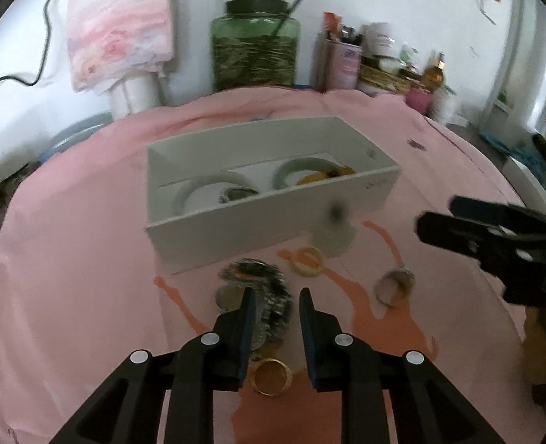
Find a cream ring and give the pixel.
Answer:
[307, 262]

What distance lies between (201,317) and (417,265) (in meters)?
0.159

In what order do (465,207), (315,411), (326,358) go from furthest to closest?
(465,207)
(315,411)
(326,358)

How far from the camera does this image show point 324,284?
14.3cm

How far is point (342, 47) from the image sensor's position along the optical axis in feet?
0.931

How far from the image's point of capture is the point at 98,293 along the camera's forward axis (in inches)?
4.87

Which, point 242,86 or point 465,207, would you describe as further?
point 242,86

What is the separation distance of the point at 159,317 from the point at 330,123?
8.77 inches

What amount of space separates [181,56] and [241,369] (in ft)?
1.281

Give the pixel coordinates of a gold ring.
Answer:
(271, 377)

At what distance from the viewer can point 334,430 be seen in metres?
0.083

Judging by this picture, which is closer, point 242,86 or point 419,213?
point 419,213

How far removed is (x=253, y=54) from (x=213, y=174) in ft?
0.573

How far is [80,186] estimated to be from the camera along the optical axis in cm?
19.2

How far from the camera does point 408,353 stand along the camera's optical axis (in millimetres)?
61

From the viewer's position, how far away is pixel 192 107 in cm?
23.2

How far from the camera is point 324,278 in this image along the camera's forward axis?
146 mm

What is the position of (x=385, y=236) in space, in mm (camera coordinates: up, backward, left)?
(-11, -173, -90)

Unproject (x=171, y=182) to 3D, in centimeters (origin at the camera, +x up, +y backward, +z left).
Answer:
(3.5, -19.3, 8.9)
